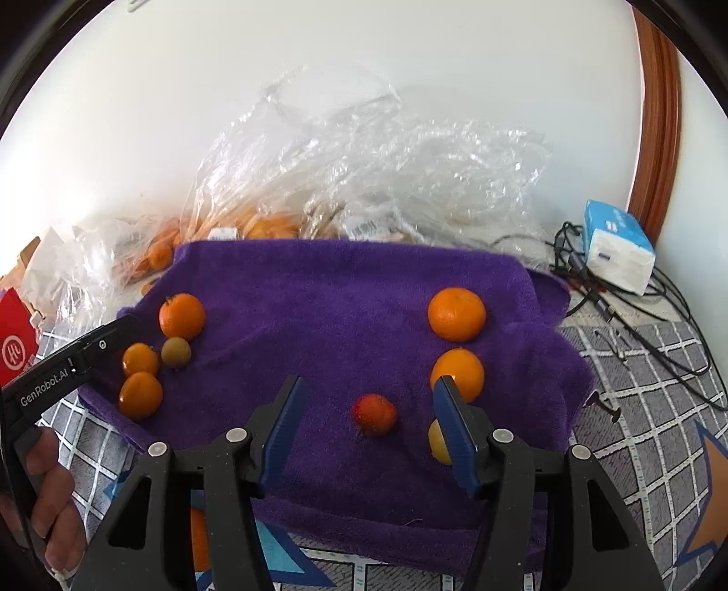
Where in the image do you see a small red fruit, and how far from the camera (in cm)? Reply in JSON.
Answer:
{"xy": [374, 414], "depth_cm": 13.7}

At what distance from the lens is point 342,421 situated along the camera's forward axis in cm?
15.1

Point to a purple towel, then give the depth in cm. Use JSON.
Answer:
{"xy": [337, 300], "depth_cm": 22.9}

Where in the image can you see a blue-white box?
[619, 246]

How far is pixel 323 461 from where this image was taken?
134 mm

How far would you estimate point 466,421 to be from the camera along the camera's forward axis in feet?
0.268

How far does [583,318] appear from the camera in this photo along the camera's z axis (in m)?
0.197

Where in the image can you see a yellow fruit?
(438, 443)

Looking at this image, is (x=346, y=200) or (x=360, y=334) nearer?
(x=360, y=334)

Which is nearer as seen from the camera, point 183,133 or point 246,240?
point 246,240

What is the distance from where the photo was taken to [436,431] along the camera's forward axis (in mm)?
126

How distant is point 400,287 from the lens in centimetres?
22.9

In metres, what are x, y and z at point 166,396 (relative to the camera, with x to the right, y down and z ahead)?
(-0.151, 0.065, 0.162)

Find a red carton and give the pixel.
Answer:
(16, 355)

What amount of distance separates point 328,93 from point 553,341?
13.62 inches

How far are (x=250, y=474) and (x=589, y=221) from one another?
1.323 ft

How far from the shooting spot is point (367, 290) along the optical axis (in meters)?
0.235

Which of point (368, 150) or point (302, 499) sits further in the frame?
point (368, 150)

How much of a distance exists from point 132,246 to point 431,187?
1.248 ft

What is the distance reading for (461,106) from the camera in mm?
266

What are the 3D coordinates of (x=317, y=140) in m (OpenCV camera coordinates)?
(-0.060, -0.196, 0.279)

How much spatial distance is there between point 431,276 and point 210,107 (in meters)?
0.374
